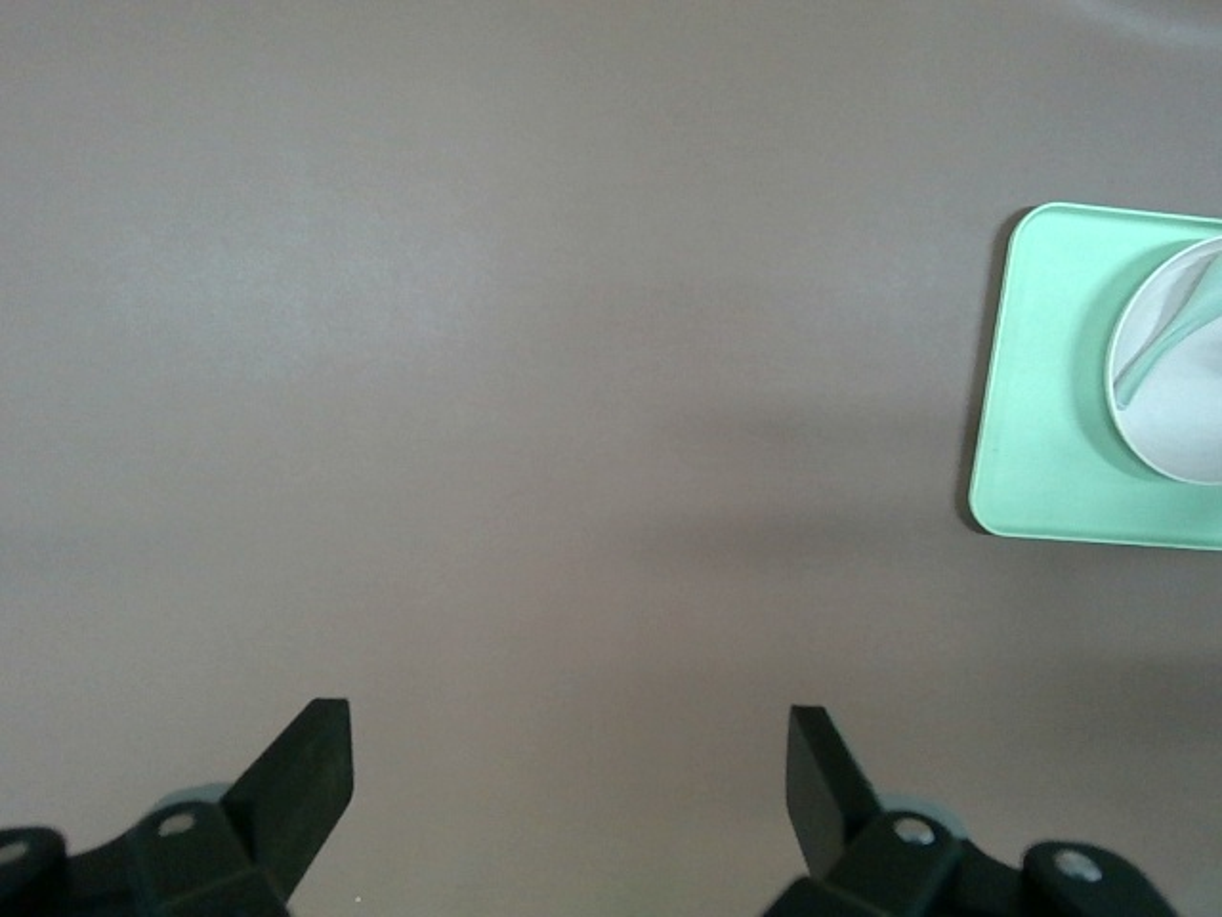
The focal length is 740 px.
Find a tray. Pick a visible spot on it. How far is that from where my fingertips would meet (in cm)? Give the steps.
Where the fingertips would meet: at (570, 746), depth ≈ 16.4 cm
Tray: at (1054, 472), depth ≈ 60.9 cm
Ahead = object depth - fingertip depth = 60.9 - 16.4 = 44.5 cm
Right of the fingertips ≈ 37.3 cm
Down from the fingertips ≈ -5.7 cm
Straight-line distance = sqrt(ahead^2 + right^2 + down^2) = sqrt(44.5^2 + 37.3^2 + (-5.7)^2) = 58.3 cm
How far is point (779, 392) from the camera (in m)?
0.58
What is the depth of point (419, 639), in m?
0.59
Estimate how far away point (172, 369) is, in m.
0.55
